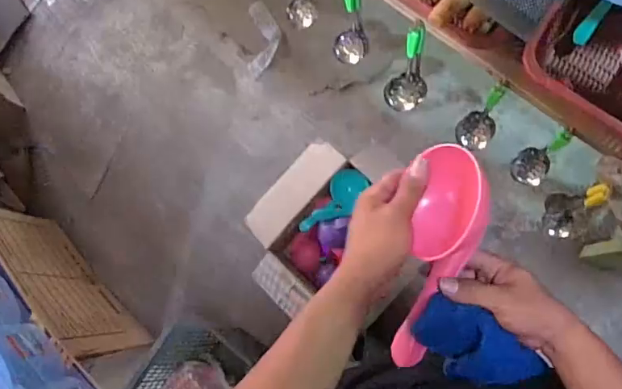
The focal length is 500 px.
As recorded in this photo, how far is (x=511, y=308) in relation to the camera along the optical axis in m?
0.389

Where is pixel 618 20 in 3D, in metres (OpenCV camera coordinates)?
(0.453, -0.256, 0.607)

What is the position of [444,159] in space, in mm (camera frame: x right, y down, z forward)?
(111, -29, 405)

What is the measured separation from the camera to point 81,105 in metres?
1.524

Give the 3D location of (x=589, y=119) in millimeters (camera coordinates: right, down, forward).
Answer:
(387, -99, 613)

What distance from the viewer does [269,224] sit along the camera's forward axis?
4.045 feet

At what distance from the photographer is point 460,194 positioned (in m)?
0.404

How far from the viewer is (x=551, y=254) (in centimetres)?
124.3

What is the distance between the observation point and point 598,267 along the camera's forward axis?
1193mm

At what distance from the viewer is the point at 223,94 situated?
4.680 ft

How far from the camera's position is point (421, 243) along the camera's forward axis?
1.369 feet

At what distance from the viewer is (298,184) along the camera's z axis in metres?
1.211
